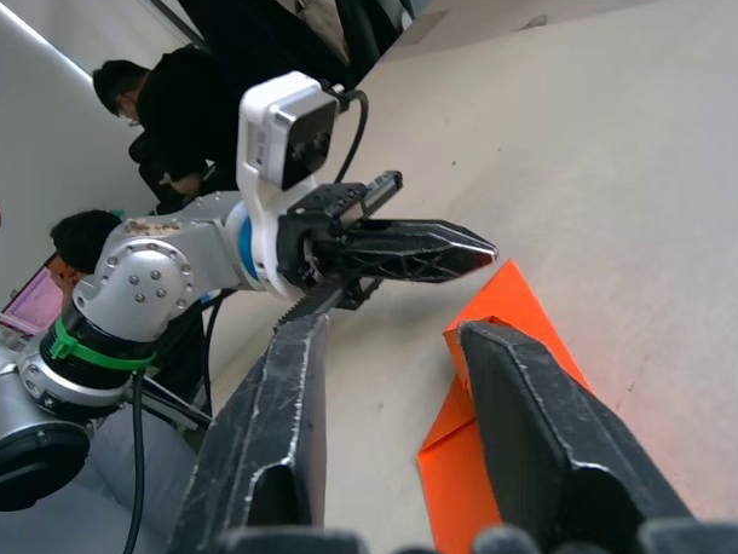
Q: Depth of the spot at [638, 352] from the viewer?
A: About 6.4 inches from the camera.
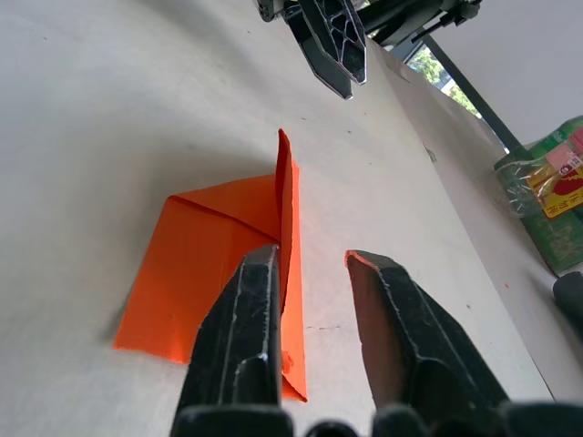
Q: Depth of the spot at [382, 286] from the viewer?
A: About 2.9 inches from the camera.
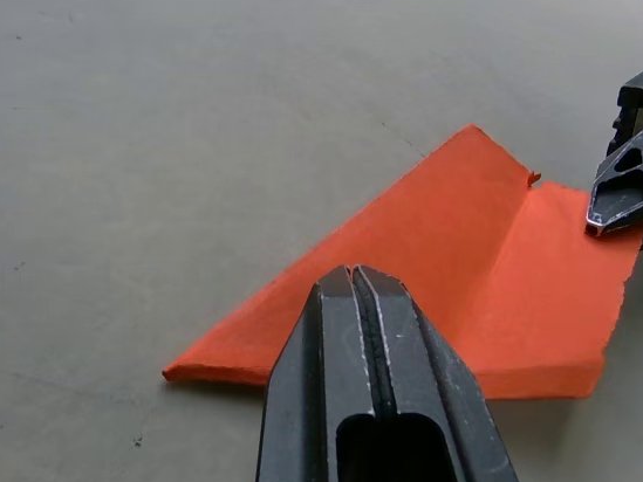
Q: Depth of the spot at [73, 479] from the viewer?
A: About 2.8 inches from the camera.
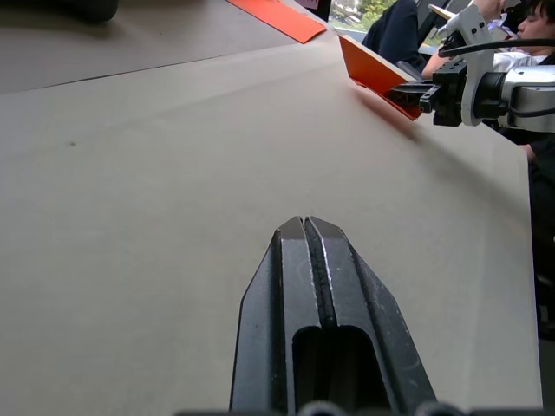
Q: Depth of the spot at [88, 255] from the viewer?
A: About 6.7 inches from the camera.
